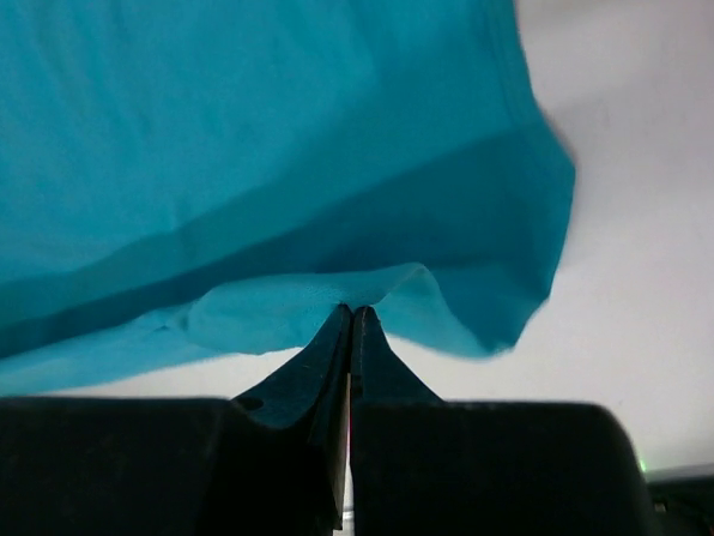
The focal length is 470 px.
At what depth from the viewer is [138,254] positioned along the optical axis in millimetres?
331

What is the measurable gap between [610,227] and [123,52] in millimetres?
289

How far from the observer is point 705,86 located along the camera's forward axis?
0.226 m

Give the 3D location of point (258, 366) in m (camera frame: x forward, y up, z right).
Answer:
(0.376, -0.077, -0.078)

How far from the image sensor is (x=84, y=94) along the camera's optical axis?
26.8 cm

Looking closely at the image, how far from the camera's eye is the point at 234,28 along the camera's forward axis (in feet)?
0.774

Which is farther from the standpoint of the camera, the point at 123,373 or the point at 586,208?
the point at 123,373

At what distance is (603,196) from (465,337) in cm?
12.3

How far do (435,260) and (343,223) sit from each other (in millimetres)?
61

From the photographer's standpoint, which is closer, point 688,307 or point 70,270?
point 688,307

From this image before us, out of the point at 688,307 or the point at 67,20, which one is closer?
the point at 67,20

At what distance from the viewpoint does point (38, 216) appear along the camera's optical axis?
32.0 cm

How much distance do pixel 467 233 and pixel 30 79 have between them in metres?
0.266

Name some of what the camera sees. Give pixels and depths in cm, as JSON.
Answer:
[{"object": "teal shirt", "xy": [242, 130], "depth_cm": 26.9}]

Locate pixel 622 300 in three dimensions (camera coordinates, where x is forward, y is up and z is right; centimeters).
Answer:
(29.5, -2.1, 17.0)

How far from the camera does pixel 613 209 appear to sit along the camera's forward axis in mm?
264

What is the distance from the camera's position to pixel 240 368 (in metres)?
0.381

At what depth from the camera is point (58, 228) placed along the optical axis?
0.325 meters
